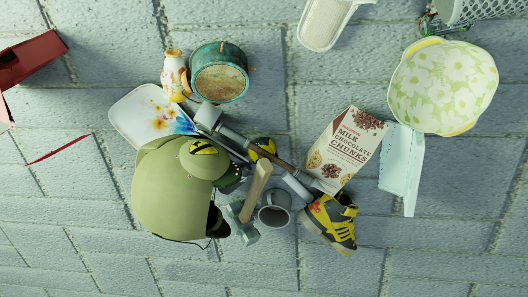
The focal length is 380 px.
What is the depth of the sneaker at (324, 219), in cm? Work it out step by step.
Edge pixels: (341, 190), (341, 253)
Actual size across the view ~ 15.9 cm
Apparent size = 253 - 190 = 63 px
Depth = focal length * actual size / apparent size = 380 * 15.9 / 63 = 95.9 cm
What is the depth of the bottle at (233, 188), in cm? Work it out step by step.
Edge pixels: (222, 193), (251, 166)
Actual size across the view ~ 10.1 cm
Apparent size = sqrt((251 - 222)**2 + (193 - 166)**2) = 40 px
Depth = focal length * actual size / apparent size = 380 * 10.1 / 40 = 96.0 cm
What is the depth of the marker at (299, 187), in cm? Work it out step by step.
Edge pixels: (283, 172), (312, 201)
Actual size across the view ~ 10.4 cm
Apparent size = sqrt((312 - 283)**2 + (201 - 172)**2) = 41 px
Depth = focal length * actual size / apparent size = 380 * 10.4 / 41 = 96.4 cm
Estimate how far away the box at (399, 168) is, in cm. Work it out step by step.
Edge pixels: (418, 131), (405, 217)
Actual size across the view ~ 18.9 cm
Apparent size = sqrt((418 - 405)**2 + (217 - 131)**2) = 87 px
Depth = focal length * actual size / apparent size = 380 * 18.9 / 87 = 82.6 cm
